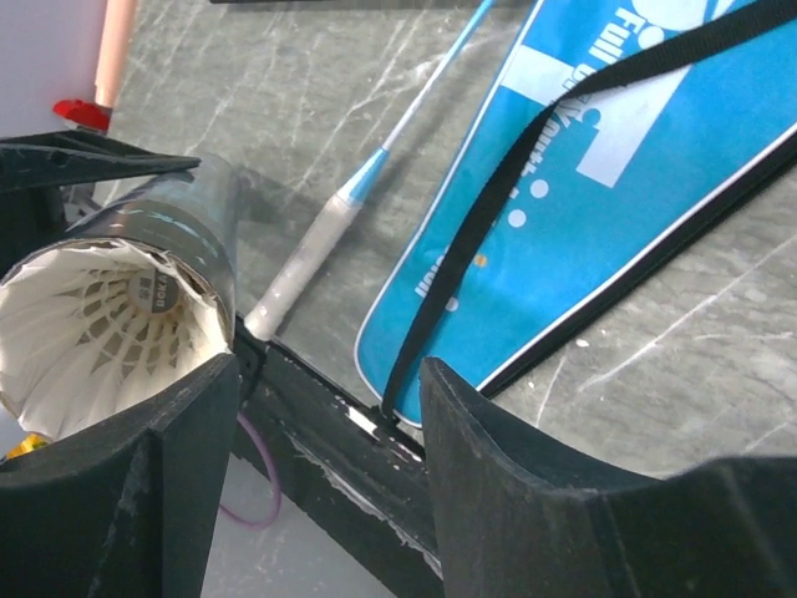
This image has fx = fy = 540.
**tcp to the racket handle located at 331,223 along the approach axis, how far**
0.247 m

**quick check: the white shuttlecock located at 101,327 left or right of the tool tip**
left

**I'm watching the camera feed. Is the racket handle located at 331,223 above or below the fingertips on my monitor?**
above

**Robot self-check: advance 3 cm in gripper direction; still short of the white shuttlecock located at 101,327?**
no

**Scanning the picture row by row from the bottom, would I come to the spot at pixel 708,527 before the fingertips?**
yes

